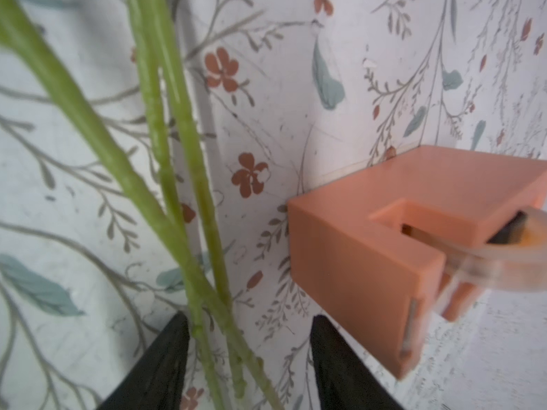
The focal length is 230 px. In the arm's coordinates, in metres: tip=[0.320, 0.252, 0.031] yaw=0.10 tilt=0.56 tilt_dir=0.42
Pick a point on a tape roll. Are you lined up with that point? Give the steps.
Tape roll: pixel (513, 271)
Going straight down, the gripper lands at: (234, 304)
Error right in the image ≈ 0.077 m
Error up in the image ≈ 0.029 m
Image right, in the arm's axes = (cos(yaw), sin(yaw)) = (cos(0.10), sin(0.10)) = (0.995, 0.100)
Image up, in the arm's axes = (-sin(yaw), cos(yaw)) = (-0.100, 0.995)
Move = error right * image right + error up * image up = 0.077 * (0.995, 0.100) + 0.029 * (-0.100, 0.995) = (0.074, 0.037) m
Goal = tip + move = (0.320, 0.252) + (0.074, 0.037) = (0.394, 0.289) m
Distance to move = sqrt(0.074^2 + 0.037^2) = 0.083 m
Lined up (within 0.02 m)? 0.083 >= 0.02, so no
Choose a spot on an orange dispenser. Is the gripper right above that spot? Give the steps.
Orange dispenser: pixel (424, 193)
Going straight down, the gripper lands at: (234, 304)
Error right in the image ≈ 0.069 m
Error up in the image ≈ 0.050 m
Image right, in the arm's axes = (cos(yaw), sin(yaw)) = (cos(0.10), sin(0.10)) = (0.995, 0.100)
Image up, in the arm's axes = (-sin(yaw), cos(yaw)) = (-0.100, 0.995)
Move = error right * image right + error up * image up = 0.069 * (0.995, 0.100) + 0.050 * (-0.100, 0.995) = (0.064, 0.057) m
Goal = tip + move = (0.320, 0.252) + (0.064, 0.057) = (0.384, 0.309) m
Distance to move = sqrt(0.064^2 + 0.057^2) = 0.086 m
Lined up (within 0.02 m)? 0.086 >= 0.02, so no
